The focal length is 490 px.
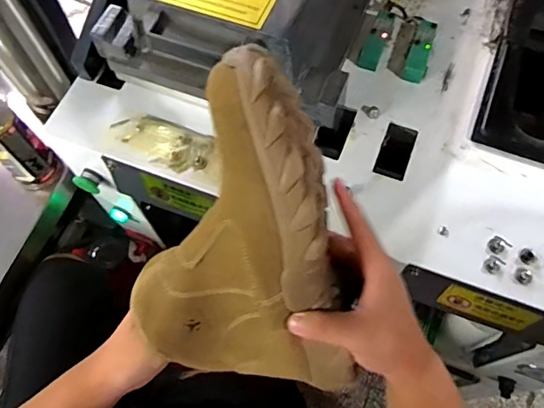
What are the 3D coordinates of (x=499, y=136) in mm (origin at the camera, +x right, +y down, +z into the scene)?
(277, -82, 592)

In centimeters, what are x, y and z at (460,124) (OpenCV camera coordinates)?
(23.7, -10.1, 61.1)

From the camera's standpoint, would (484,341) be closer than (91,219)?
Yes

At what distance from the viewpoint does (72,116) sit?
0.67 meters

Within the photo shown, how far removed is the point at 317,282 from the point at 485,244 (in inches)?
11.03

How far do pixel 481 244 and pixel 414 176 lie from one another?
4.22 inches

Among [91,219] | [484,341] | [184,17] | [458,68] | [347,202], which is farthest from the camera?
[91,219]

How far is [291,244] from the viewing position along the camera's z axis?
333mm

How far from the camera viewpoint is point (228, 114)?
0.33 m

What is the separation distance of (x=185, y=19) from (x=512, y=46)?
42.7cm

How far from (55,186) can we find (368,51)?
1.681 ft

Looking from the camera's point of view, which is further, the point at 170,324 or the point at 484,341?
the point at 484,341

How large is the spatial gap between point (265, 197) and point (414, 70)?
0.39 metres

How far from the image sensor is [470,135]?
603mm

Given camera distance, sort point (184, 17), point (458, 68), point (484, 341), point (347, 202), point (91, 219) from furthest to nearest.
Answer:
1. point (91, 219)
2. point (484, 341)
3. point (458, 68)
4. point (184, 17)
5. point (347, 202)

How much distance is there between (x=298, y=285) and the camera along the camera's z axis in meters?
0.35

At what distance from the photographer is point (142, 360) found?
412 mm

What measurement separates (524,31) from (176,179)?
497 mm

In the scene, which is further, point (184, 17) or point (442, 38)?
point (442, 38)

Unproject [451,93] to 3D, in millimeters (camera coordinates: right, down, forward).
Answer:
(233, -144, 632)

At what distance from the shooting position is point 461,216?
22.14 inches

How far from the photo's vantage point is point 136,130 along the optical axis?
0.63 metres

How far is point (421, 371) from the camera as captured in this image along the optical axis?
1.211 feet
